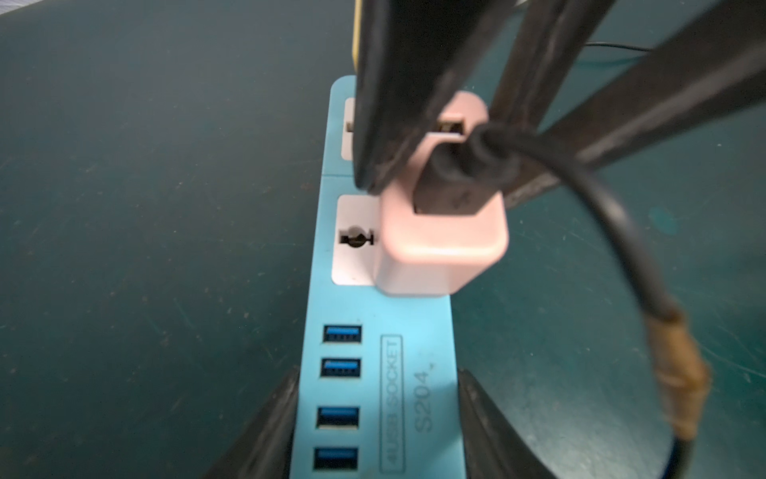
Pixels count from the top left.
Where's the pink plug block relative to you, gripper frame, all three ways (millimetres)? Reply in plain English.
12 mm right, 58 mm up and 10 mm back.
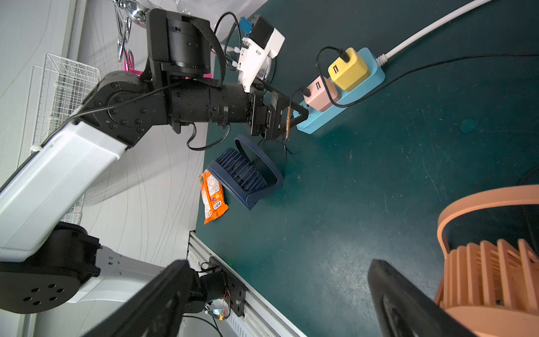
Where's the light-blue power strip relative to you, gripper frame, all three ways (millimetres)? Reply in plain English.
81 mm right, 9 mm up and 274 mm forward.
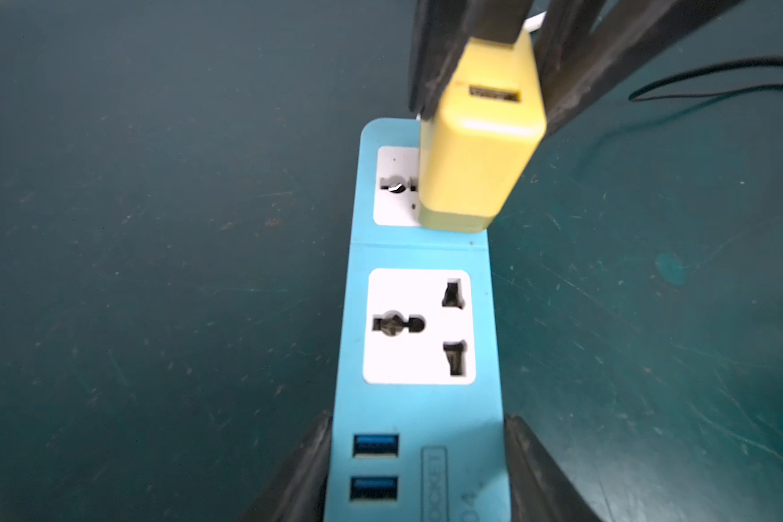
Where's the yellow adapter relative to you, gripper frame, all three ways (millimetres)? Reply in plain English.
14 mm right, 81 mm up and 11 mm forward.
